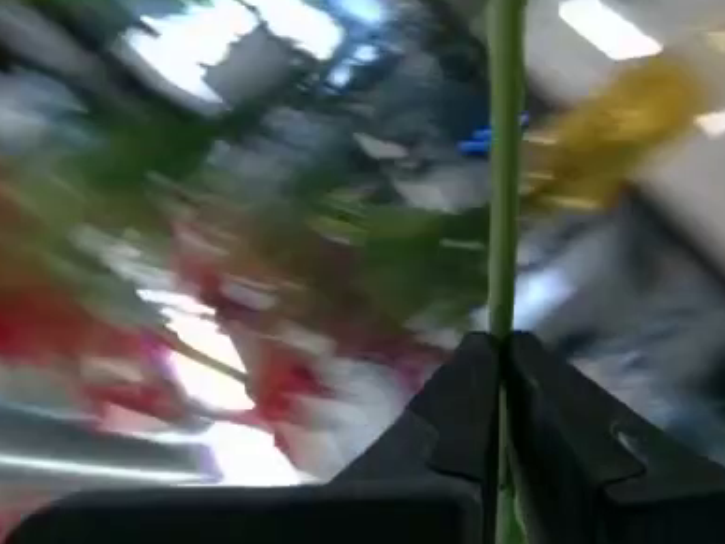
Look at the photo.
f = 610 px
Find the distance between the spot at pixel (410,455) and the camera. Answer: 6.5 centimeters.
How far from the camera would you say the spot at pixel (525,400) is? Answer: 8.3 centimeters.
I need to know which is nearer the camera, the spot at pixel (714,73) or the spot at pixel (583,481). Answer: The spot at pixel (583,481).
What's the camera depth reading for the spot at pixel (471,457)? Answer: 6.3 centimeters.
